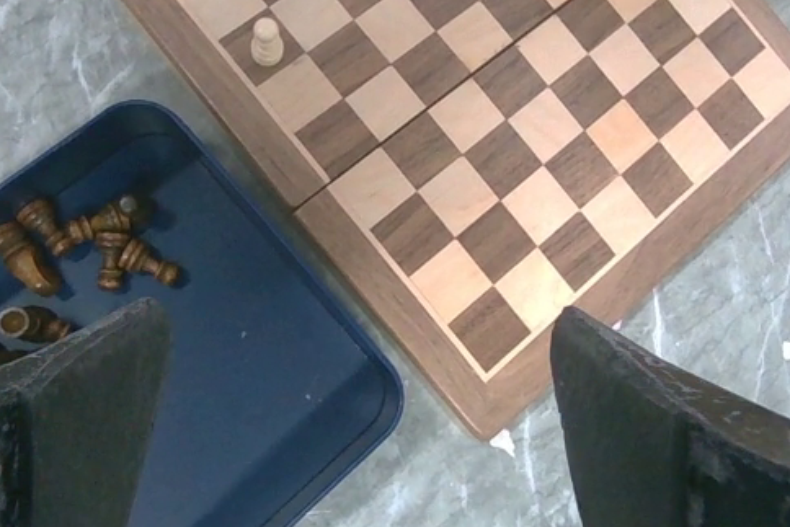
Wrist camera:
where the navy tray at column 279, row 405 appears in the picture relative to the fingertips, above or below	Below.
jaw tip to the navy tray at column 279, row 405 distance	21 cm.
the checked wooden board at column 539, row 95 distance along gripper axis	21 cm.
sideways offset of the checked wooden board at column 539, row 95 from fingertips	8 cm right.
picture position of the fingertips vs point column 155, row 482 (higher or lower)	Higher.
